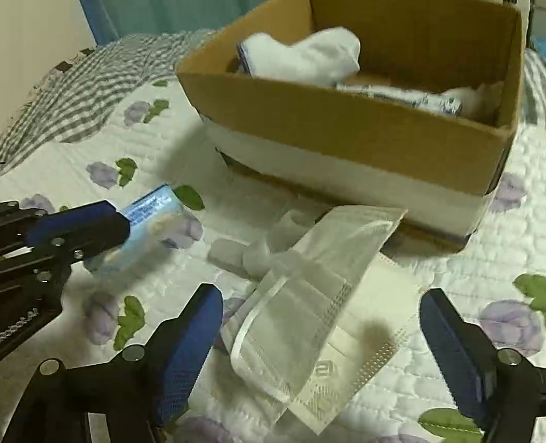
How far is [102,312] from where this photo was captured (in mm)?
236

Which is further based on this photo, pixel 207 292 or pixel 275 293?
pixel 275 293

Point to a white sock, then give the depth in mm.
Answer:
(307,56), 231 mm

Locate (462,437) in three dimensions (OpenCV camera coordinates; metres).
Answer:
(0.093, 0.116, 0.117)

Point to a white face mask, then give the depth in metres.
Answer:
[317,323], 0.128 metres

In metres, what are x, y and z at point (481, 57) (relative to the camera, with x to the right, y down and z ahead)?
(0.183, -0.148, 0.215)

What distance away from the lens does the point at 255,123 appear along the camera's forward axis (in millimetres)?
193

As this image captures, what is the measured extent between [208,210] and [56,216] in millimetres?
145

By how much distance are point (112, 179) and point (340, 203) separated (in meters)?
0.262

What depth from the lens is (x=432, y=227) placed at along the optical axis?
18.1cm

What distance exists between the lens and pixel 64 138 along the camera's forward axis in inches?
13.50

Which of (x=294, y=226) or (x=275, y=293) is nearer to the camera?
(x=275, y=293)

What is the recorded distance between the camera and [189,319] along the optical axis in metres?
0.093

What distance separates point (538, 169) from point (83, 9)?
1.124m

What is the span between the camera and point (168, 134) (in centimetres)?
34.9

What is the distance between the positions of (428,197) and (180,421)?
198mm

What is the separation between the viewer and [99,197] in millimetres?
307

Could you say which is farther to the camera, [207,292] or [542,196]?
[542,196]

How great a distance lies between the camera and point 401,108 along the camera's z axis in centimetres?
12.4
